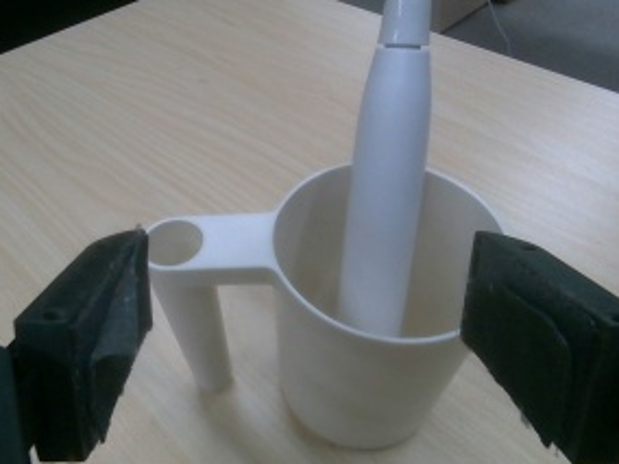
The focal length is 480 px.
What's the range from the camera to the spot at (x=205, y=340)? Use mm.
181 mm
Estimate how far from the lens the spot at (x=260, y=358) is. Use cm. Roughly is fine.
23 cm
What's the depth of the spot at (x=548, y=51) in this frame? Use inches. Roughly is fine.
72 in
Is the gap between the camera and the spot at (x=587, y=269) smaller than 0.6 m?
Yes
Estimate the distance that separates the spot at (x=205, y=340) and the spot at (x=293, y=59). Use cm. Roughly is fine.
31 cm
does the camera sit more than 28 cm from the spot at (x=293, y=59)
Yes
